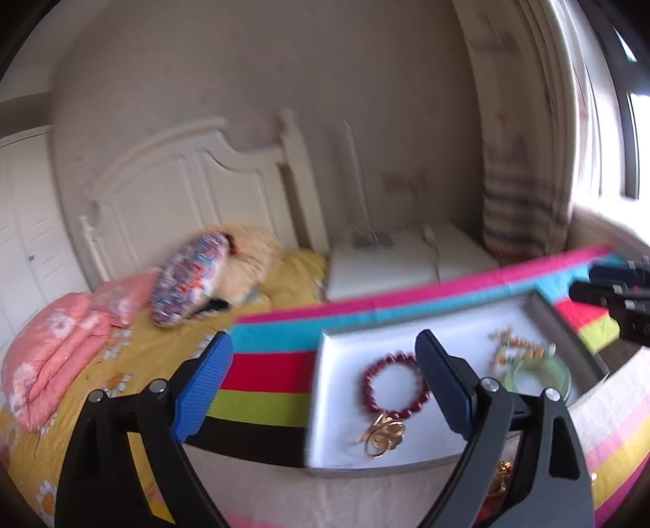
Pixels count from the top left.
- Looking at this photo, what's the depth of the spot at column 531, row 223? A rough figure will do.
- Somewhere near 57 centimeters.
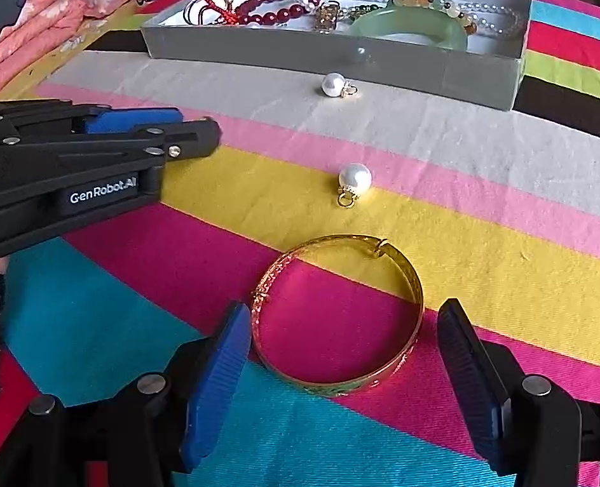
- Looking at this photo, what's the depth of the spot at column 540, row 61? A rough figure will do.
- Somewhere near 21 centimeters.
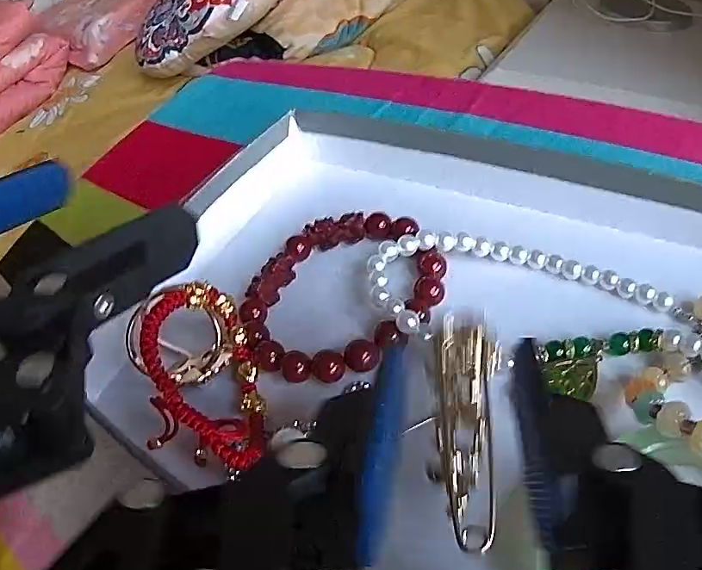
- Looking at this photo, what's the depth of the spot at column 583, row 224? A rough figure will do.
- Somewhere near 20 centimeters.
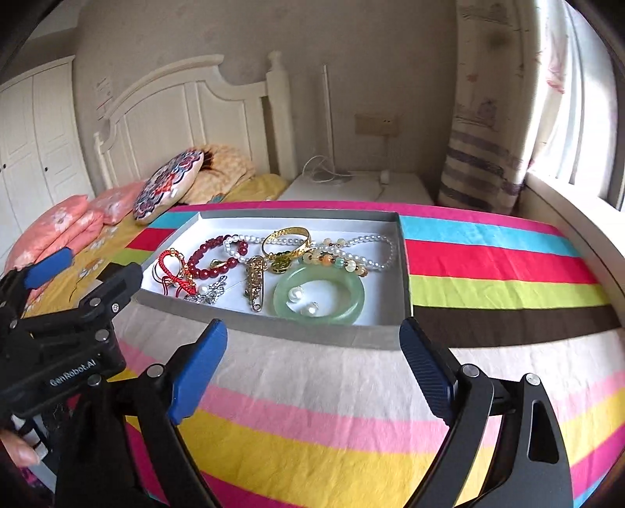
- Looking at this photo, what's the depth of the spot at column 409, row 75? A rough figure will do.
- Somewhere near 69 centimeters.
